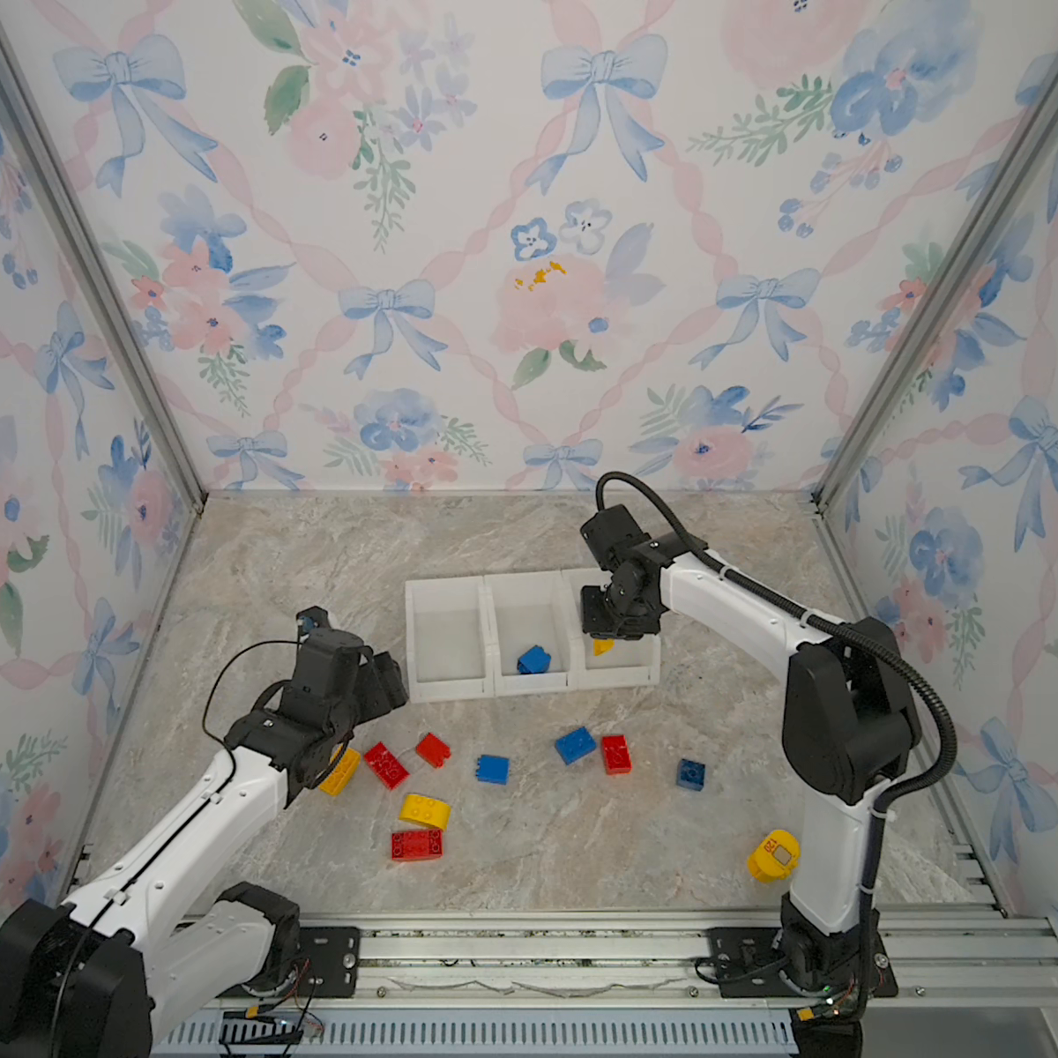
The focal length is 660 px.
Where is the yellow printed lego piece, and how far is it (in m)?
(774, 860), 0.801 m
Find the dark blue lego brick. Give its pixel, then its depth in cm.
(691, 775), 88.2 cm
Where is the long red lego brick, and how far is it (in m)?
(388, 767), 0.889 m
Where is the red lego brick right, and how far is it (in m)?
(614, 748), 0.911 m
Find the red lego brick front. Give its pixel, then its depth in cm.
(404, 844), 82.9 cm
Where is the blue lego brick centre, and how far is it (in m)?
(489, 769), 0.907 m
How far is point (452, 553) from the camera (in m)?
1.152
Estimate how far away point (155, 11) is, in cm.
71.7
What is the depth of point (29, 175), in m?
0.802
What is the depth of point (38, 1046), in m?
0.409
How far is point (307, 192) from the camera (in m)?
0.863
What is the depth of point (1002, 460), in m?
0.855
